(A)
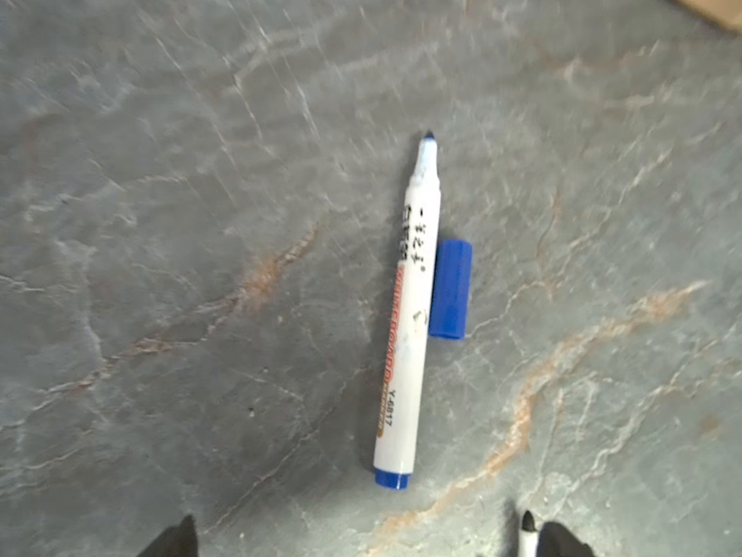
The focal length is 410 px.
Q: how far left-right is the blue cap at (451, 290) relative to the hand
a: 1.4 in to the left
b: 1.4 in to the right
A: b
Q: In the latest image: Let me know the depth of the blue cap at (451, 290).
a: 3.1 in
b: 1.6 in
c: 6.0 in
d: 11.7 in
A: c
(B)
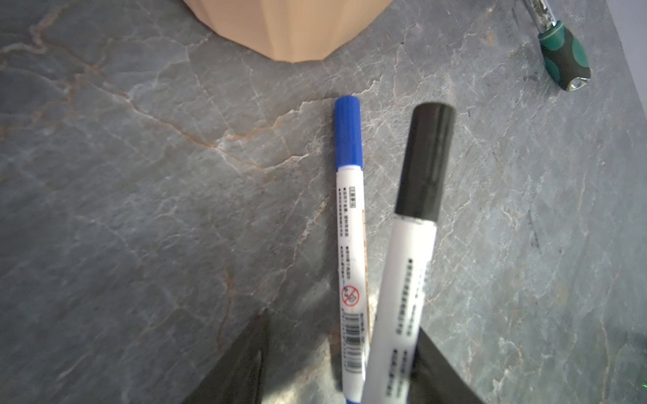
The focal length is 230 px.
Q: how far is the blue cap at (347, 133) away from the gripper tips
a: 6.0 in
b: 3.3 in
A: b
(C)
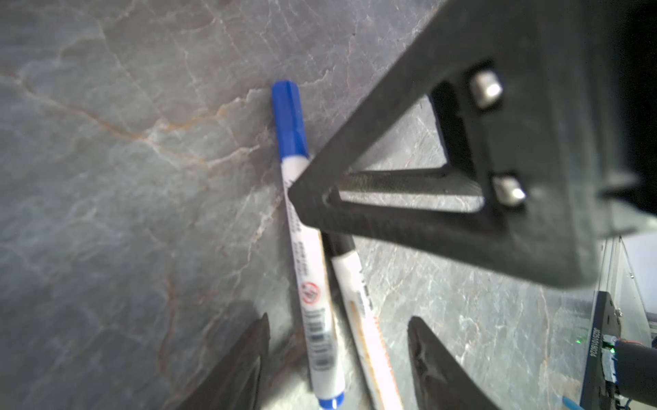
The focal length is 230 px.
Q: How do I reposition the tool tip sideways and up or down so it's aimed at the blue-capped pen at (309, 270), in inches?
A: 0.4 in to the left, 0.7 in up
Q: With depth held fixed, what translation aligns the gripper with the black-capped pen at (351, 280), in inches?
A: 0.4 in to the right, 0.3 in up
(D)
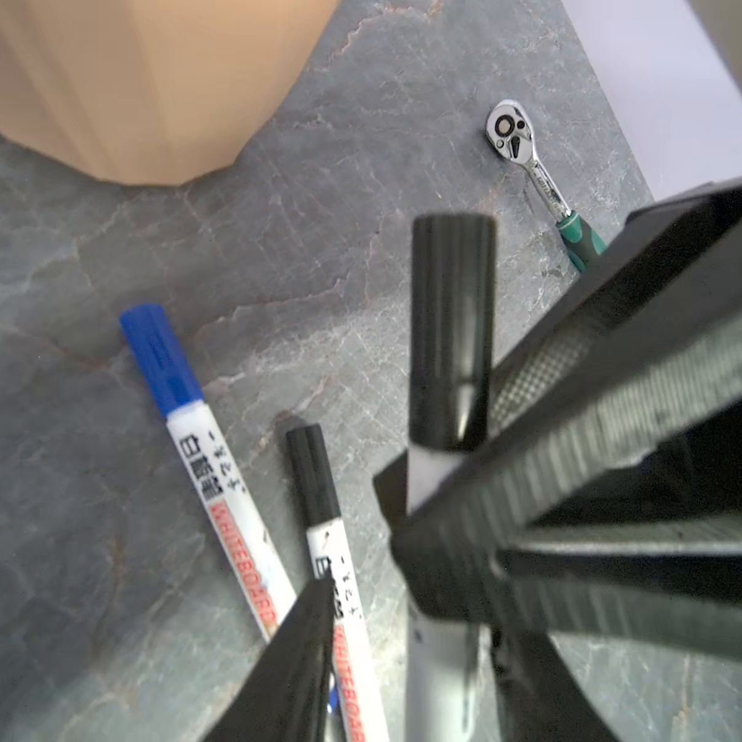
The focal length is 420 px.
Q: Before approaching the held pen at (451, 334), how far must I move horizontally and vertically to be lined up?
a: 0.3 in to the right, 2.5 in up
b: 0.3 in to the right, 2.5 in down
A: a
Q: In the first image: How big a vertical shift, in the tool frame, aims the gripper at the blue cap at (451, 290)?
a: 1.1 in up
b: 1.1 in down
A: a
